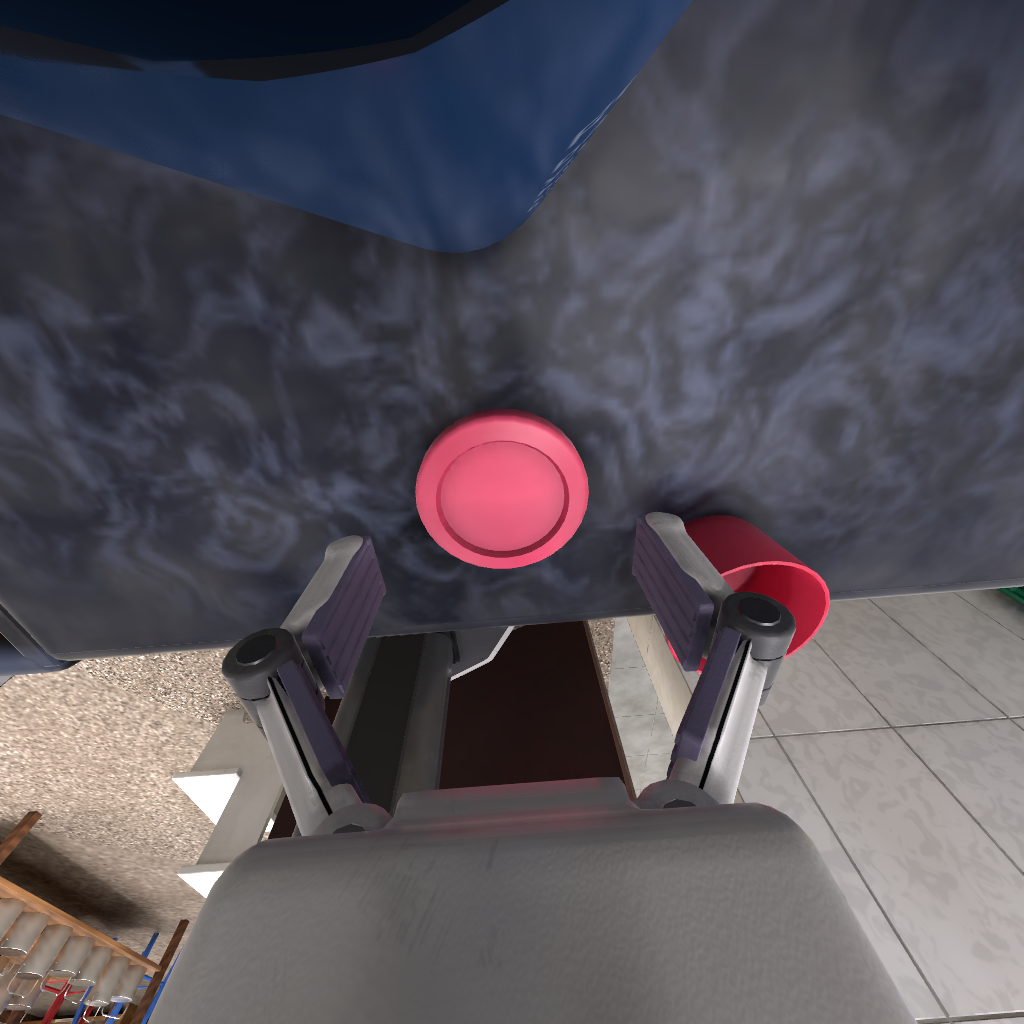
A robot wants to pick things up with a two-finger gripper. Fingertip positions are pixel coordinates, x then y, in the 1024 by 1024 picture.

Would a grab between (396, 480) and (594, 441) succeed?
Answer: Yes

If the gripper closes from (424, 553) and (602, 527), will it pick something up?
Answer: No

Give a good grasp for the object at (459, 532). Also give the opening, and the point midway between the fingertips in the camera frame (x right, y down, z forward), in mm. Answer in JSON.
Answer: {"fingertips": [[398, 494], [603, 487]], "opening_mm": 90, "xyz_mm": [-4, -9, 175]}

